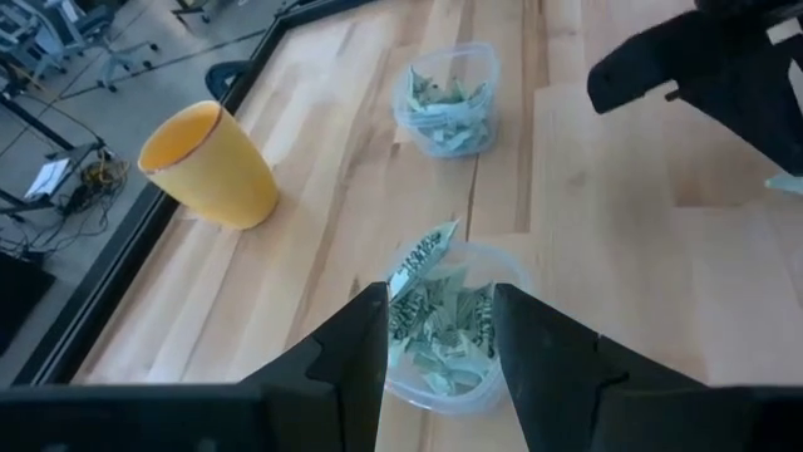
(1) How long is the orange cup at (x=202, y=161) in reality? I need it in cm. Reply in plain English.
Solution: The longest visible dimension of the orange cup at (x=202, y=161) is 12.4 cm.
